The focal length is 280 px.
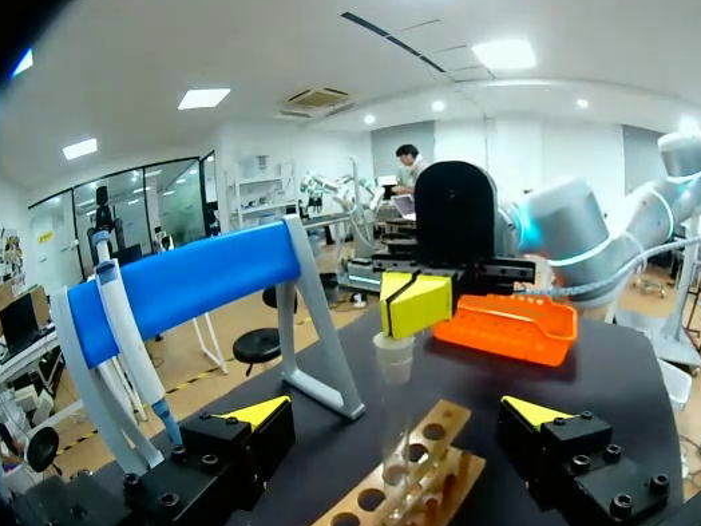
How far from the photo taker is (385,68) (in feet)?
9.53

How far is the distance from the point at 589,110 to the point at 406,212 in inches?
143.41

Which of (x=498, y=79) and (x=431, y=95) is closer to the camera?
(x=498, y=79)

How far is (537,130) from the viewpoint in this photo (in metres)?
3.74

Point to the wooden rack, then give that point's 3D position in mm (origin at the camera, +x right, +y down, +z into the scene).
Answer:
(383, 515), at (16, 179, 142)

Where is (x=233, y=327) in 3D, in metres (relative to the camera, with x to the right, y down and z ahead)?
(-1.131, 0.575, 2.502)

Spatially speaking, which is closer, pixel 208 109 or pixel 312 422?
pixel 312 422

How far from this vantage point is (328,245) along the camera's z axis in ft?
17.57

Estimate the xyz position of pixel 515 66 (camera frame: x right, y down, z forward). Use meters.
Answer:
(1.792, -2.444, 2.348)

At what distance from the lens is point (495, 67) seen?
8.266 feet

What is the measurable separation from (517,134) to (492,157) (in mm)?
703

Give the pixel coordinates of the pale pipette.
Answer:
(130, 354)

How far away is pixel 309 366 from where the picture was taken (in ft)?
1.61

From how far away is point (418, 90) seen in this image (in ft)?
11.62

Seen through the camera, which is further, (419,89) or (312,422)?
(419,89)

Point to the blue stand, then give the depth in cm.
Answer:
(179, 291), 23.3 cm

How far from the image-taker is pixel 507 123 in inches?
159.30

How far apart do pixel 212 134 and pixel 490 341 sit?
5587 mm

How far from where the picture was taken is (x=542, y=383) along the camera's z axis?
13.62 inches

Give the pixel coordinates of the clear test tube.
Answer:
(396, 411)

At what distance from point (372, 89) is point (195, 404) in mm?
4244
